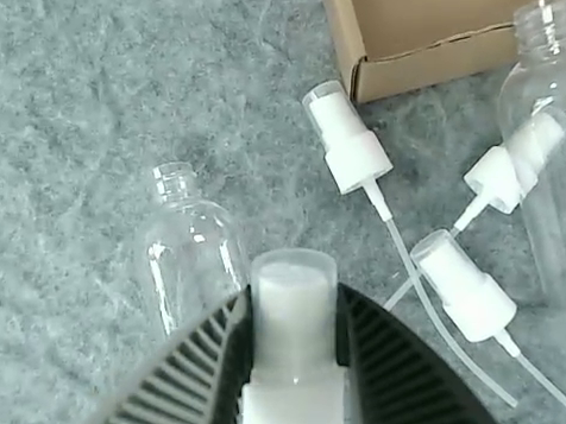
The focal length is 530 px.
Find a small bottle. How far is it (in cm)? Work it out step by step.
Position in the image: (190, 244)
Endpoints: (139, 265), (226, 211)
Span in pixels = sqrt((226 - 139)^2 + (265 - 211)^2) = 102 px
True span ≈ 4.2 cm
Distance = focal length * true span / span in pixels = 530 * 4.2 / 102 = 21.8 cm
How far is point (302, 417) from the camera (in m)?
0.127
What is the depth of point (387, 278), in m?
0.216
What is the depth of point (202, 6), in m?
0.223
